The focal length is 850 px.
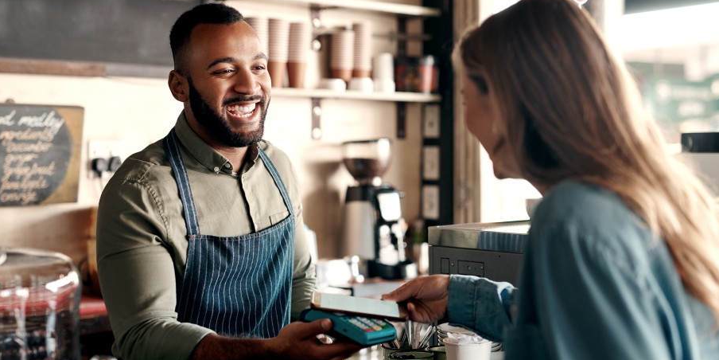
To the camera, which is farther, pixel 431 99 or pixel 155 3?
pixel 431 99

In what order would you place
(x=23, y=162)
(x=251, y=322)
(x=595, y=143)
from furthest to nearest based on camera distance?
(x=23, y=162), (x=251, y=322), (x=595, y=143)

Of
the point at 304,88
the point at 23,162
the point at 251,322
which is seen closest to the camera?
the point at 251,322

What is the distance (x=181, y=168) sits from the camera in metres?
1.97

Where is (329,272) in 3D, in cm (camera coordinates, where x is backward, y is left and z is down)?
(-395, 14, 43)

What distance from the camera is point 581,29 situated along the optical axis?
42.7 inches

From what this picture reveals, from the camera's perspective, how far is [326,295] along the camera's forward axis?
5.23 ft

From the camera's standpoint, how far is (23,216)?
3.38m

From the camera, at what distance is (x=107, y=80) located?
3583 millimetres

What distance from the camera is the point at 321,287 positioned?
150 inches

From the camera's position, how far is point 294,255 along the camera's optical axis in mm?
2217

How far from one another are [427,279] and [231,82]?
72cm

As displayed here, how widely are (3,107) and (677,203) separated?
9.39 ft

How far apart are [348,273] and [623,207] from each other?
3.09 metres

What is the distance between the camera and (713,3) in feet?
12.5

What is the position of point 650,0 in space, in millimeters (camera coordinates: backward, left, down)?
(-4103, -1402, -865)

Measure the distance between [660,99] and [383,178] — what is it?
9.85ft

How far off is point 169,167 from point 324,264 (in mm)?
2030

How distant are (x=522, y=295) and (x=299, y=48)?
10.1ft

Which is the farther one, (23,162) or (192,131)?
(23,162)

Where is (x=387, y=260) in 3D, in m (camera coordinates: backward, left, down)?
(-4.17, -0.14, 0.40)

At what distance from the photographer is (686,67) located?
7.22 m

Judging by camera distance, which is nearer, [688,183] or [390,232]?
[688,183]
